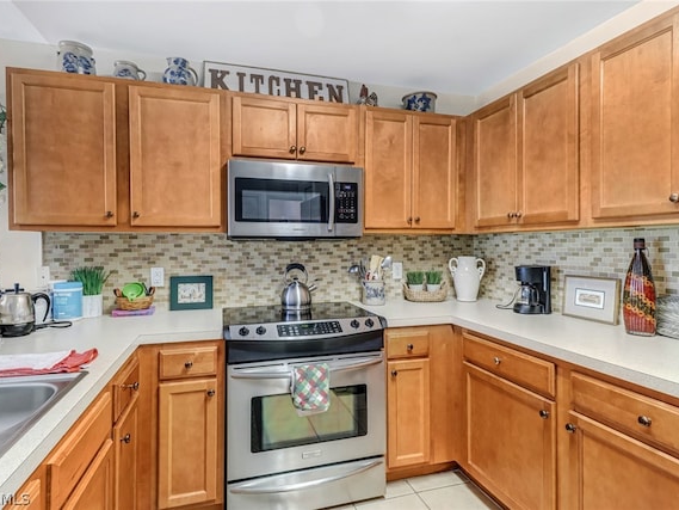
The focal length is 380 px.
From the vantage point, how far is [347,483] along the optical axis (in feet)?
6.23

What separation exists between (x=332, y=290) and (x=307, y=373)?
832 mm

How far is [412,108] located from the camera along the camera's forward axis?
8.20ft

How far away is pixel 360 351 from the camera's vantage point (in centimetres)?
195

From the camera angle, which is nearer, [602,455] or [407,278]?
[602,455]

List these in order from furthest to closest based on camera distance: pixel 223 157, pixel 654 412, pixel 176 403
pixel 223 157, pixel 176 403, pixel 654 412

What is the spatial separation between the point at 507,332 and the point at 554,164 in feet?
2.78

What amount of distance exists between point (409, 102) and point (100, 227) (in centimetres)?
197

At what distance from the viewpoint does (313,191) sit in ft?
6.90

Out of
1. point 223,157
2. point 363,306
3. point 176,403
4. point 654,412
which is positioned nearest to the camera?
point 654,412

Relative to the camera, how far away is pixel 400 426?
2047 millimetres

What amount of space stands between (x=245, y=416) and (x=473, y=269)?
66.6 inches

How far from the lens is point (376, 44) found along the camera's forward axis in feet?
6.99

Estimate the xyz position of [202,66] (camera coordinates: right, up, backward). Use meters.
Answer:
(-0.83, 1.14, -2.27)

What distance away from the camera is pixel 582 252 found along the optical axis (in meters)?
2.07

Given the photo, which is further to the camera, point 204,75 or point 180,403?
point 204,75

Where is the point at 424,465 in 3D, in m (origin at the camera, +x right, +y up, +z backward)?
(0.46, -1.16, -2.11)

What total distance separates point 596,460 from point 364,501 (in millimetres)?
1112

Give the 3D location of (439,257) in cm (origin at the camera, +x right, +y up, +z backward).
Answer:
(74, -2, -284)

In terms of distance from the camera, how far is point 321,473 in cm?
186

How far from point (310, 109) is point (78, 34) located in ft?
4.19

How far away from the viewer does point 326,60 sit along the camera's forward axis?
229 centimetres
